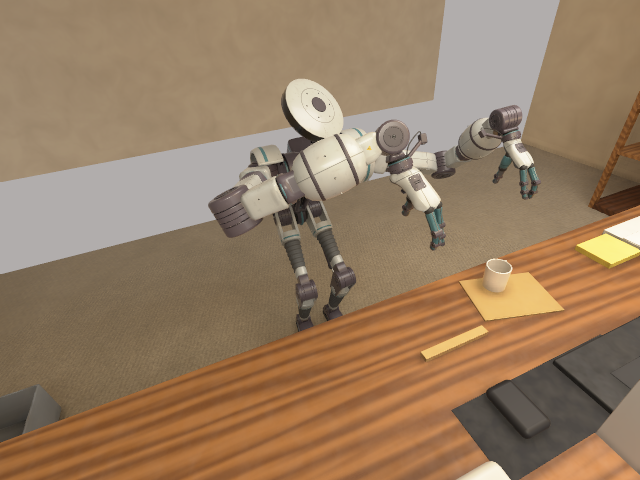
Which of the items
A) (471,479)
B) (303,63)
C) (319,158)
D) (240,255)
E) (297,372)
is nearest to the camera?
(471,479)

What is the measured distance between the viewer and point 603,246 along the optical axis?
54.28 inches

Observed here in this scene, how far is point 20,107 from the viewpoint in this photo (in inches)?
162.52

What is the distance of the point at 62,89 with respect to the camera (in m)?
4.19

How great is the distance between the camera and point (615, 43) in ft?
10.40

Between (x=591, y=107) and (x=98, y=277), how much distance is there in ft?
16.17

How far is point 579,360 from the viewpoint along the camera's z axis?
0.98 m

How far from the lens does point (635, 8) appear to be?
297.3cm

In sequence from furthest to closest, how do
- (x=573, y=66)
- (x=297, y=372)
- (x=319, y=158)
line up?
(x=573, y=66), (x=297, y=372), (x=319, y=158)

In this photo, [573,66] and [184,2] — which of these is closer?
[573,66]

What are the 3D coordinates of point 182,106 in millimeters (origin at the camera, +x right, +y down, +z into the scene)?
(-1953, -1896, 4797)

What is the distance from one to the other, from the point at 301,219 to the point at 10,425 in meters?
1.81

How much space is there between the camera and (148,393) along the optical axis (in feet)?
3.30

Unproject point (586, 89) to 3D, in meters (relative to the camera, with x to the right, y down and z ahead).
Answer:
(2.760, -1.559, 3.498)

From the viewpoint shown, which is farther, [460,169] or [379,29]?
[379,29]

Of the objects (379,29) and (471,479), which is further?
(379,29)

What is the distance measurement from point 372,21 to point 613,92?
3401 mm

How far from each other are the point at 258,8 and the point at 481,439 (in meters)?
5.32

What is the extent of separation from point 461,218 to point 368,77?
367.1cm

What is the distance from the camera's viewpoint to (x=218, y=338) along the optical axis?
2.09m

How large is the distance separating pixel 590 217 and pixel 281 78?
4.29 meters

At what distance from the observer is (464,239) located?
9.015ft

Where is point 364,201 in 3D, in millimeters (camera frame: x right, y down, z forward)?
(444, -384, 3370)
